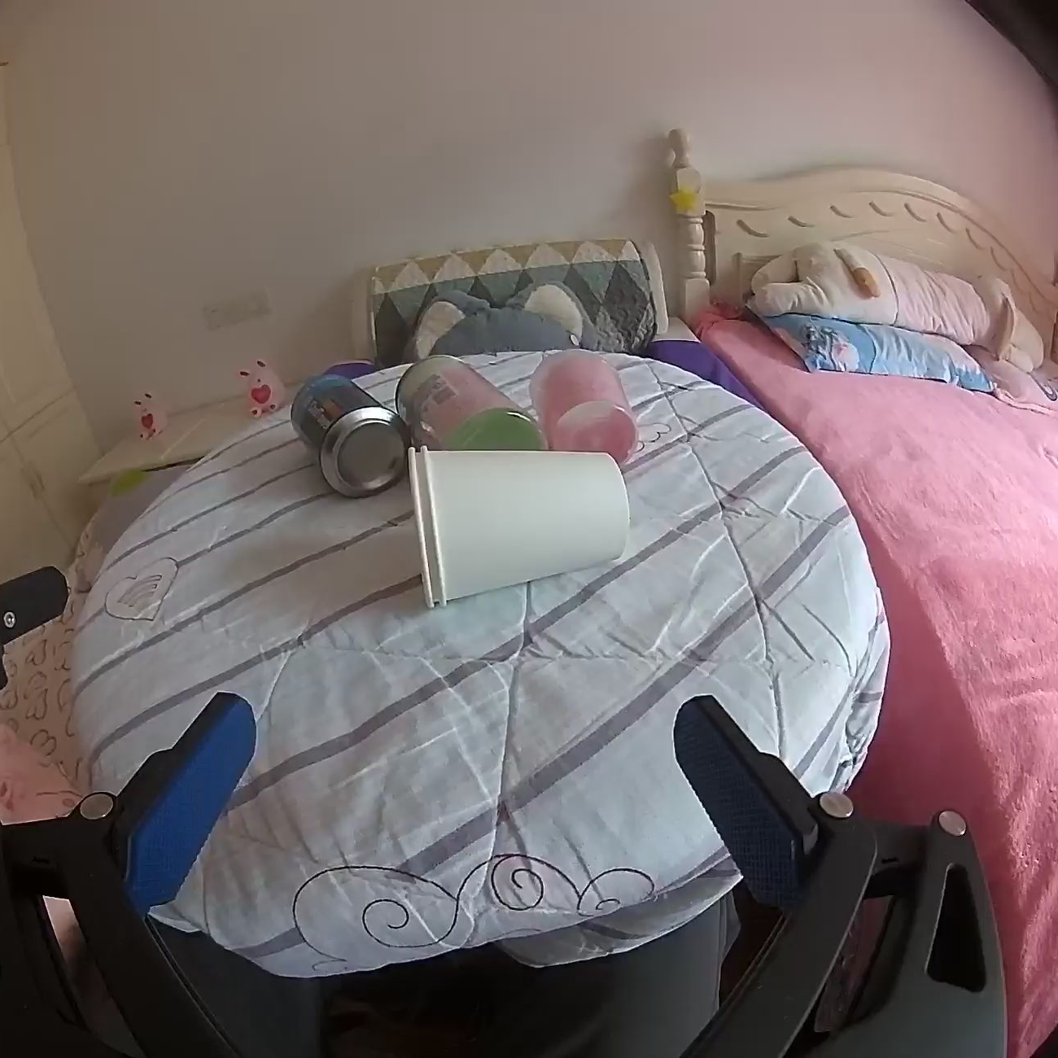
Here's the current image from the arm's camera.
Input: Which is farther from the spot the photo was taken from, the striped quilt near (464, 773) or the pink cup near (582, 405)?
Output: the pink cup
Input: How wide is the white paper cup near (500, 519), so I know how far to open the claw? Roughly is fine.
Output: 2 inches
